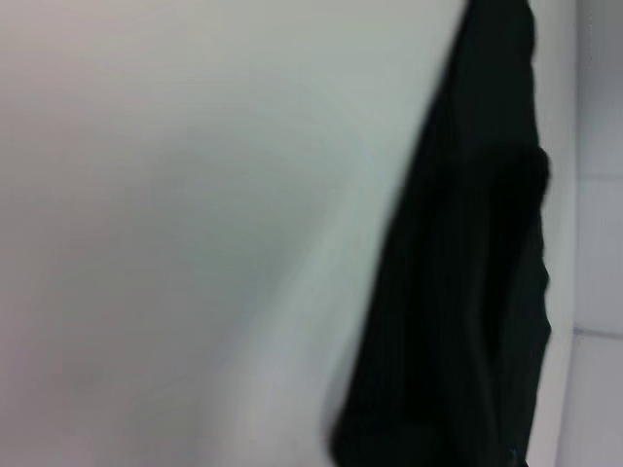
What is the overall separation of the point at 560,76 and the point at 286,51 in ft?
2.211

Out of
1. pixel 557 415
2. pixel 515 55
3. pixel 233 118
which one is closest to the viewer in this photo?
pixel 233 118

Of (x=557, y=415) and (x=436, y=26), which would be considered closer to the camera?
(x=436, y=26)

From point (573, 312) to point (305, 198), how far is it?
3.806ft

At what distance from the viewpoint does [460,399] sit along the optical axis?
0.265 m

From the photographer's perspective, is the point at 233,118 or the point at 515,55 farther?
the point at 515,55

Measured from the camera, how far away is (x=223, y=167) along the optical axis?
0.441ft

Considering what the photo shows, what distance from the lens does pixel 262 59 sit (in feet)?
0.477

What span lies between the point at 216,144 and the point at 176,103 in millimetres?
15

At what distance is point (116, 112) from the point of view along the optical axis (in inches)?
4.19

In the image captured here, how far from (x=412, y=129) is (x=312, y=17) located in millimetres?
95

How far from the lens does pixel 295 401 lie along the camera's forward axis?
0.568 ft

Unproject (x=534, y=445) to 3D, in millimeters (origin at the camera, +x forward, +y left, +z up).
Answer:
(736, -282, -256)

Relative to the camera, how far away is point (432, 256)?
0.258m

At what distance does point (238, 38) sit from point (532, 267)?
50.3 cm

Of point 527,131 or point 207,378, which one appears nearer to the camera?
point 207,378

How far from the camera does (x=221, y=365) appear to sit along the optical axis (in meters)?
0.138

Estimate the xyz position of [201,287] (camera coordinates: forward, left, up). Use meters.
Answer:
(0.131, 0.023, -0.011)

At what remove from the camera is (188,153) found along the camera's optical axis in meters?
0.124

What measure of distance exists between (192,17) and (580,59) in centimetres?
95.4

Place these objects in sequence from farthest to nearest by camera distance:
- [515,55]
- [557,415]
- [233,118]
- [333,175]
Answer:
[557,415] → [515,55] → [333,175] → [233,118]

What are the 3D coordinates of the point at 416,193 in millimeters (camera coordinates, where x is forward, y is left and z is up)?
(262, -49, 19)

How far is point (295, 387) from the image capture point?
172 mm
